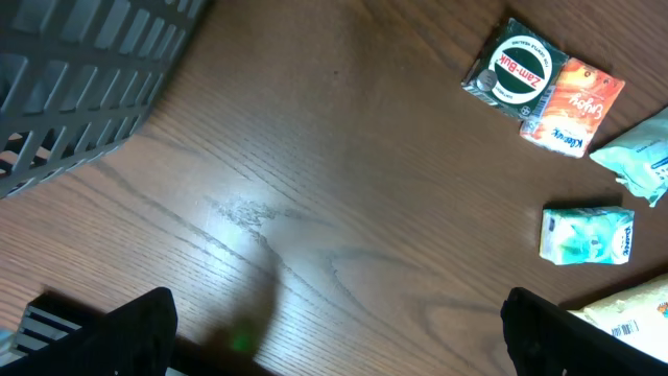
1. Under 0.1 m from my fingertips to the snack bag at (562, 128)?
no
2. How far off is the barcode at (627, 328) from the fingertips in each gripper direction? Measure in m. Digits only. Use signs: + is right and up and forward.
0.325, -0.232, 0.197
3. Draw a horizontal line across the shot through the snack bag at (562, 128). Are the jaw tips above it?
no
